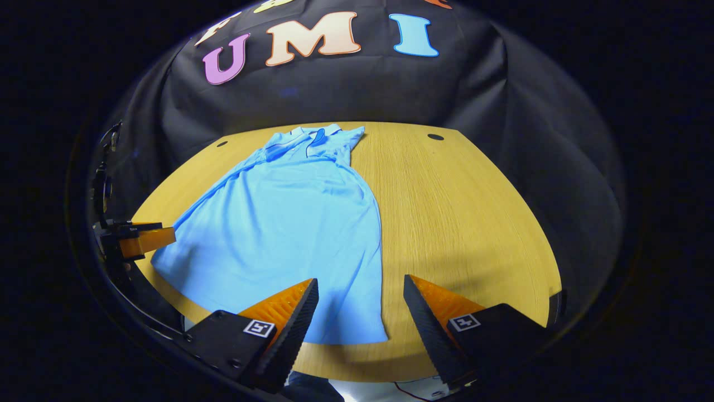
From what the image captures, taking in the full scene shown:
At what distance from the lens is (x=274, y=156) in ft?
1.24

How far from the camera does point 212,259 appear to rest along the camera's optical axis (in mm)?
182

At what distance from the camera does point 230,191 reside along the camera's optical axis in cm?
29.7

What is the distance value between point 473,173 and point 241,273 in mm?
465

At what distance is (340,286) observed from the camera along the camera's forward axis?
0.17m

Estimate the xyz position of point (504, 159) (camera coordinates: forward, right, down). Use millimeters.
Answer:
(618, 711, -253)

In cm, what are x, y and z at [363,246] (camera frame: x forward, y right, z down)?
(20.7, 0.7, 5.5)

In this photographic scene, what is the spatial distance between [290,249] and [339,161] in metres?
0.22

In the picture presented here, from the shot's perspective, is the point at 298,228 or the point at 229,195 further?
the point at 229,195

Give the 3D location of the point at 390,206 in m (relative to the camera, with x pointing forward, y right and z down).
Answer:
(0.260, 0.049, 0.001)

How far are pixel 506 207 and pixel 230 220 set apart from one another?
1.598ft

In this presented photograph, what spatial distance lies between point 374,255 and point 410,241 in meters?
0.05

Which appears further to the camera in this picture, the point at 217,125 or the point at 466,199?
the point at 217,125

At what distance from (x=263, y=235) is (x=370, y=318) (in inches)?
7.13

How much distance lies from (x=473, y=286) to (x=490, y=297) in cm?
3.2

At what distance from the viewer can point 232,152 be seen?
1.545 ft

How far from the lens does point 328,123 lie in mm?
611

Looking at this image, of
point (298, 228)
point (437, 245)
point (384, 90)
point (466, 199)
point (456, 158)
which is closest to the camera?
point (437, 245)

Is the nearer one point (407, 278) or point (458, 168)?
point (407, 278)

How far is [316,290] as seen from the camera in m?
0.13

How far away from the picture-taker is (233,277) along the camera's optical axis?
167 mm

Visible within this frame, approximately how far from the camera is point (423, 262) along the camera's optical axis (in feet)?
0.61

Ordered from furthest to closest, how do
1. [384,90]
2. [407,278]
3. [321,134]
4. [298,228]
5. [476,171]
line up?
[384,90], [321,134], [476,171], [298,228], [407,278]
